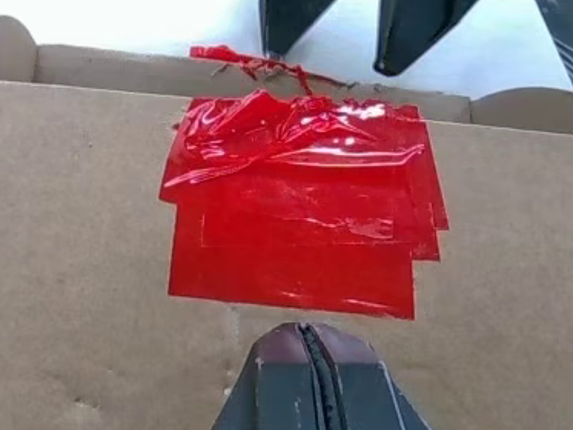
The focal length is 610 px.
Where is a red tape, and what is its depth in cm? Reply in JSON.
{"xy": [311, 203], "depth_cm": 12.1}
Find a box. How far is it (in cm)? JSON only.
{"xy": [29, 395], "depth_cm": 9.9}
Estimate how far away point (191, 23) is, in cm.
18.1
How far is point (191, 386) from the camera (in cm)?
10.1
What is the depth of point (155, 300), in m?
0.11
